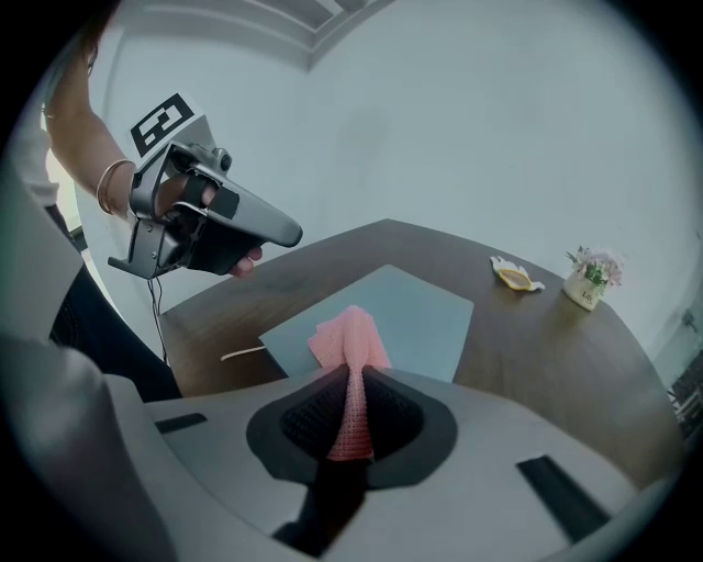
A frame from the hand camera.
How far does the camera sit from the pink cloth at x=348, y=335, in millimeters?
124 millimeters
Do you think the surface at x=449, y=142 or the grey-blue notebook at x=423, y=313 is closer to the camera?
the grey-blue notebook at x=423, y=313
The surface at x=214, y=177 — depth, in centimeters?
9.1 centimeters
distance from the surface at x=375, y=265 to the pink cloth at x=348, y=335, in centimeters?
21.0 centimeters
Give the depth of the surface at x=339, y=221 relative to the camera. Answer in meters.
0.887 meters
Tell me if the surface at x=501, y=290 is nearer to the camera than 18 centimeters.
no
